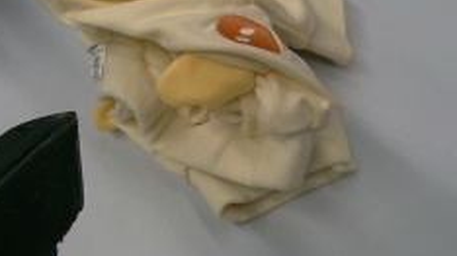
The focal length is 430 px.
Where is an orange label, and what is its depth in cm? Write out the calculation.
Location: (245, 30)
Edges: (217, 22), (277, 41)
Span in pixels = sqrt((277 - 217)^2 + (41 - 22)^2) = 63 px
True span ≈ 3.0 cm
Distance = focal length * true span / span in pixels = 430 * 3.0 / 63 = 20.5 cm
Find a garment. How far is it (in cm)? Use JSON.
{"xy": [180, 10], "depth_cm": 19.5}
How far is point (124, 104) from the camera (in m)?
0.230
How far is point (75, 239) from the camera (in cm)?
22.4
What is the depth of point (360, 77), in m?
0.273
